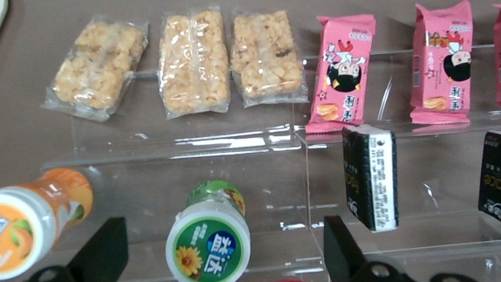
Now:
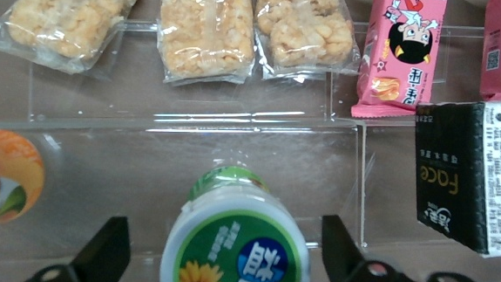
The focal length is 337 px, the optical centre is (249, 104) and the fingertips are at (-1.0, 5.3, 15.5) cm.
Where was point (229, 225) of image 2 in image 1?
[201, 225]
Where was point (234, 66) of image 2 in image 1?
[215, 104]
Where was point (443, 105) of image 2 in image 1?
[353, 132]
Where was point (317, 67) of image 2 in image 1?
[276, 99]
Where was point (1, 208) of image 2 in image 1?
[72, 219]
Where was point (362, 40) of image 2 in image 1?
[316, 69]
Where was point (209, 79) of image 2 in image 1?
[198, 114]
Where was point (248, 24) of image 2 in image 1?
[223, 71]
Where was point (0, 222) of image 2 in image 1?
[72, 226]
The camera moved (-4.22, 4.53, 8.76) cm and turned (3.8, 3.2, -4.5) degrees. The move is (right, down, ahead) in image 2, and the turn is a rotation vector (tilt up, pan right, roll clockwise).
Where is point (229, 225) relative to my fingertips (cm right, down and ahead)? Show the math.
Match in image 1: (201, 225)
Lens distortion: small
Corrected for the turn = (201, 225) rotated by (-3.8, -3.2, 4.5) degrees = (169, 247)
Shift in x = 169 − 229 = -60 px
Pixels from centre = 169 − 249 = -80 px
Depth = (focal length × move right − pixels from centre × move ahead) ÷ shift = (337 × (-4.22) − (-80) × 8.76) ÷ (-60) = (-1422.14 − (-700.8)) ÷ (-60) = -721.34 ÷ (-60) = 12.0 cm
Right of the camera = (x − centre x) × depth ÷ focal length = (229 − 249) × 12.0 ÷ 337 = -0.7 cm
Down from the camera = (y − centre y) × depth ÷ focal length = (225 − 104) × 12.0 ÷ 337 = 4.3 cm
Offset = (right, down, depth) − fingertips = (-0.7, 4.3, 12.0) − (-1.0, 5.3, 15.5) = (0.3, -1.0, -3.5) cm
Between the fingers? maybe
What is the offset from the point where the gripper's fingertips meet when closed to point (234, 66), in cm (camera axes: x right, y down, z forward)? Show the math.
Match in image 1: (215, 104)
Lens distortion: small
Corrected for the turn = (215, 104) rotated by (-3.8, -3.2, 4.5) degrees = (195, 123)
Shift in y = 123 − 66 = 57 px
Pixels from centre = 123 − 104 = 19 px
Depth = (focal length × move down − pixels from centre × move ahead) ÷ shift = (337 × 4.53 − 19 × 8.76) ÷ 57 = (1526.61 − 166.44) ÷ 57 = 1360.17 ÷ 57 = 23.9 cm
Right of the camera = (x − centre x) × depth ÷ focal length = (234 − 249) × 23.9 ÷ 337 = -1.1 cm
Down from the camera = (y − centre y) × depth ÷ focal length = (66 − 104) × 23.9 ÷ 337 = -2.7 cm
Offset = (right, down, depth) − fingertips = (-1.1, -2.7, 23.9) − (-1.0, 5.3, 15.5) = (-0.1, -8.0, 8.4) cm
Between the fingers? no
